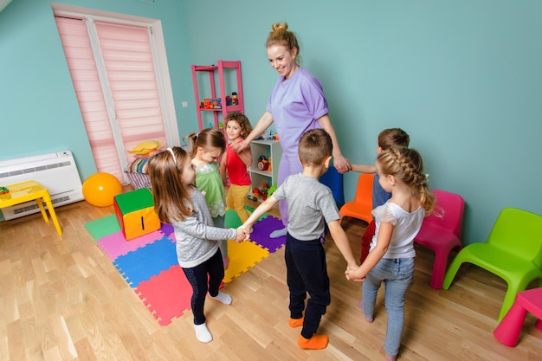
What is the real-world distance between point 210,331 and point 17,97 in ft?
10.8

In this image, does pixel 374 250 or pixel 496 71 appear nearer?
pixel 374 250

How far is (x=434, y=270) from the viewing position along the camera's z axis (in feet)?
5.80

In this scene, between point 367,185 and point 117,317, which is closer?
point 117,317

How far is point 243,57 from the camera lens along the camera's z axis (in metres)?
3.21

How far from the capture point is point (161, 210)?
1.21 metres

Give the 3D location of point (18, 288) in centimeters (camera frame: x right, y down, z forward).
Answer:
(-182, 78, 191)

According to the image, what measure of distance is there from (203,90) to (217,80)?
0.43m

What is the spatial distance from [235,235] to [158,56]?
377 cm

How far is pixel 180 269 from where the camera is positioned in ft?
6.66

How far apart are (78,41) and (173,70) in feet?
3.87

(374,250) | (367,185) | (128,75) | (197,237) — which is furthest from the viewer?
(128,75)

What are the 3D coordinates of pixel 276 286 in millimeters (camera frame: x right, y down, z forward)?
(39, 735, 1845)

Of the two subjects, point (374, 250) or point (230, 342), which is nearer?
point (374, 250)

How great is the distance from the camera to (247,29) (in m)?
3.06

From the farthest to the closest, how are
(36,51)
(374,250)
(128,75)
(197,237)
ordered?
(128,75) > (36,51) > (197,237) > (374,250)

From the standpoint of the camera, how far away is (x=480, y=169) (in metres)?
1.87

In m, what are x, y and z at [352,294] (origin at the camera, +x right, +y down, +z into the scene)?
(0.54, 0.75, 1.74)

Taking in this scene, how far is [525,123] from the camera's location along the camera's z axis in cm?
164

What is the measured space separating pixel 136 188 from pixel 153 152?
1.80 feet

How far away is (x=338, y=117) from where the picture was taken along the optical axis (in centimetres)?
249

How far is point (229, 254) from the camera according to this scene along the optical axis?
2.19m

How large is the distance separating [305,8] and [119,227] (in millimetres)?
2793
